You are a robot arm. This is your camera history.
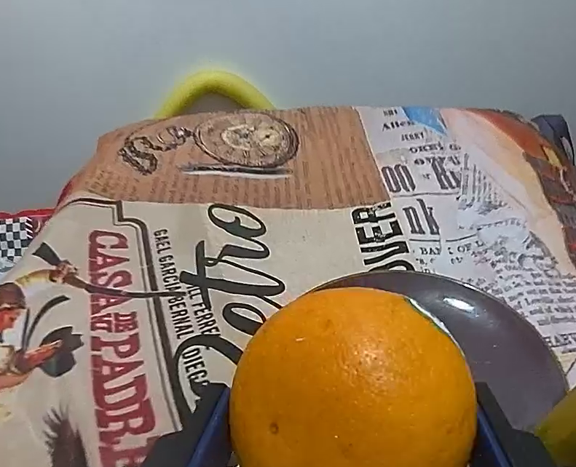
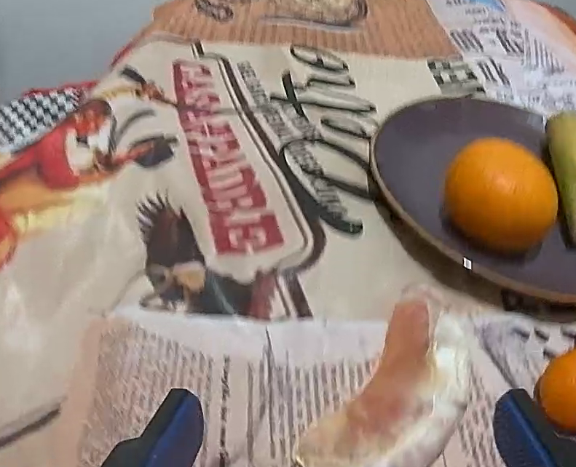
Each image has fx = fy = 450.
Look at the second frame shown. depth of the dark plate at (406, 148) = 27.4 centimetres
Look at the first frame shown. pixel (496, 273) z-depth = 33.7 centimetres
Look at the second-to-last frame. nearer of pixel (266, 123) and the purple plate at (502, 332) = the purple plate at (502, 332)
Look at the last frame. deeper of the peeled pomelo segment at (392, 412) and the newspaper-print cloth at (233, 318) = the newspaper-print cloth
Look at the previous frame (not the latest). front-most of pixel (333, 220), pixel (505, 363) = pixel (505, 363)
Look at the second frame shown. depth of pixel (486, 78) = 39.1 centimetres
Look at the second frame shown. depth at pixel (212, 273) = 21.8 centimetres
